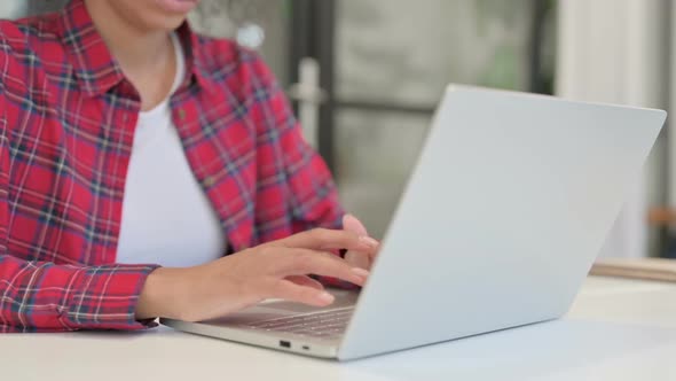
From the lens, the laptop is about 104 cm away.
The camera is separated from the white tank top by 162 cm.
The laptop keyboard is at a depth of 115 cm.
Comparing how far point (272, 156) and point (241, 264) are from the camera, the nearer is point (241, 264).
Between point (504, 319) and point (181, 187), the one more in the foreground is point (504, 319).
